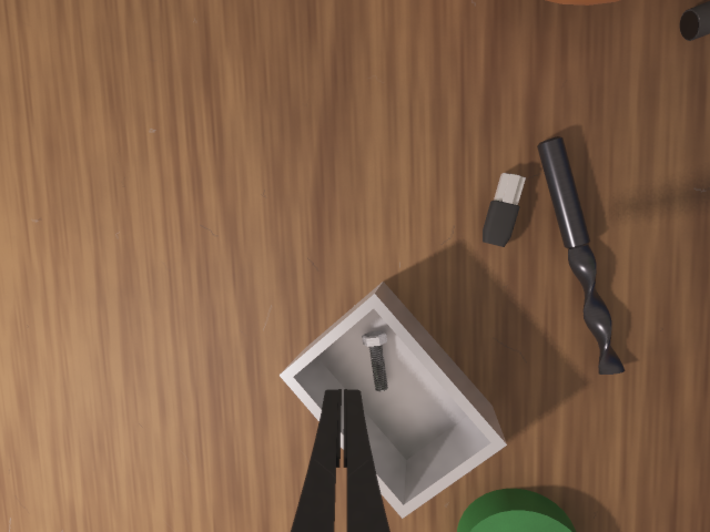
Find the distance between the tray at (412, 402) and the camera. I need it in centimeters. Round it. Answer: Maybe 24 cm.
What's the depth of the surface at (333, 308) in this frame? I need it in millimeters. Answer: Roughly 250 mm from the viewpoint.
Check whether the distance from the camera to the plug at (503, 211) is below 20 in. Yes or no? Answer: Yes.
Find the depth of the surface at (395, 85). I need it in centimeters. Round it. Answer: Estimated at 23 cm.
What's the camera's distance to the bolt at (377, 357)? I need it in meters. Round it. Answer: Roughly 0.24 m.
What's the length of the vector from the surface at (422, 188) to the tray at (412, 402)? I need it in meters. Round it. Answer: It comes to 0.13 m.
